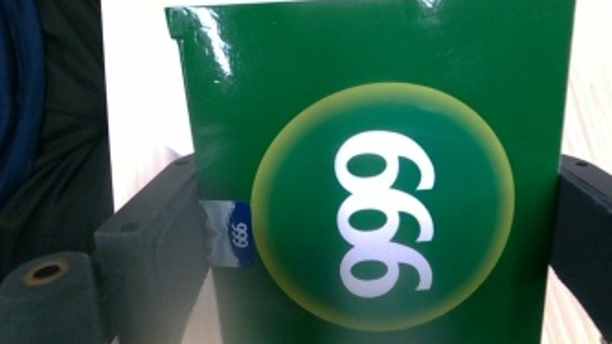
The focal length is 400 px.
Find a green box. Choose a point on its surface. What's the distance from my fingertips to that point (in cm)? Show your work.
Where the fingertips would meet: at (372, 170), depth ≈ 11.2 cm
Green box: at (375, 105), depth ≈ 7.6 cm
Forward = object depth - fingertip depth = 7.6 - 11.2 = -3.6 cm
Right of the fingertips ≈ -0.2 cm
Down from the fingertips ≈ -1.4 cm
Distance = √(forward² + right² + down²) = √((-3.6)² + (-0.2)² + (-1.4)²) = 3.9 cm
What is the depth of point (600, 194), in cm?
7.3
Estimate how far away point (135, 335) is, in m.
0.068
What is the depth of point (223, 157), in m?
0.080
